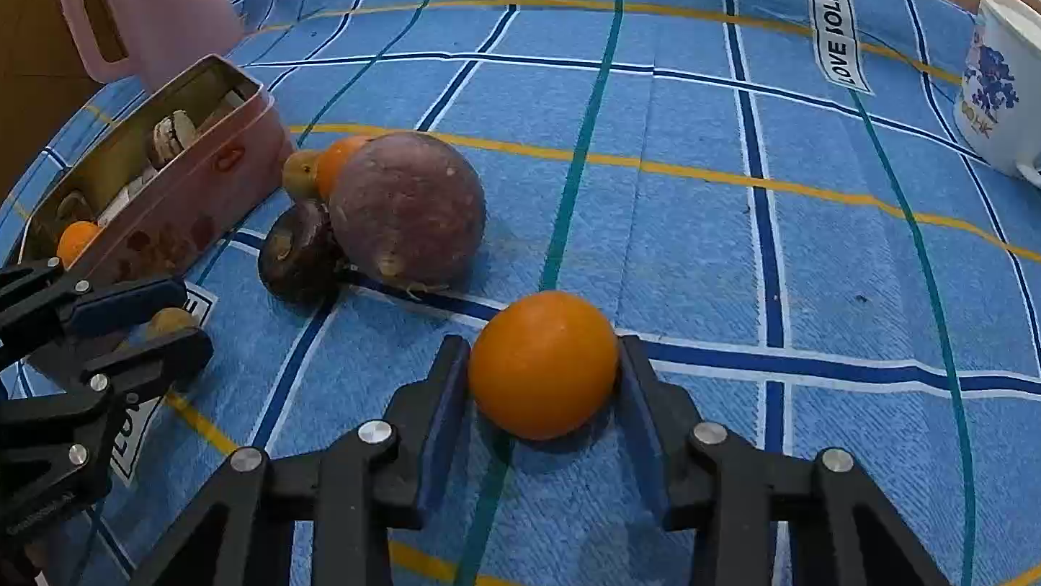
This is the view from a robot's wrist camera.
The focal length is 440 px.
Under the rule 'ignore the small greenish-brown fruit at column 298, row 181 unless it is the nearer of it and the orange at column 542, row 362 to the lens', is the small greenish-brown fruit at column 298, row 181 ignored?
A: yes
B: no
A
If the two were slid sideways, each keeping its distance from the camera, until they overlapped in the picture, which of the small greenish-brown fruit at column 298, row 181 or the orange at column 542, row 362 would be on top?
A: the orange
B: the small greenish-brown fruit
A
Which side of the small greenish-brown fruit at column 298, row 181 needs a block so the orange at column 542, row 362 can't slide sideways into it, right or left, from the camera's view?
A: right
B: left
A
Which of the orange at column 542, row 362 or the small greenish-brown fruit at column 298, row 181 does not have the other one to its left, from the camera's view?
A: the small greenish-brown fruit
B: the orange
A
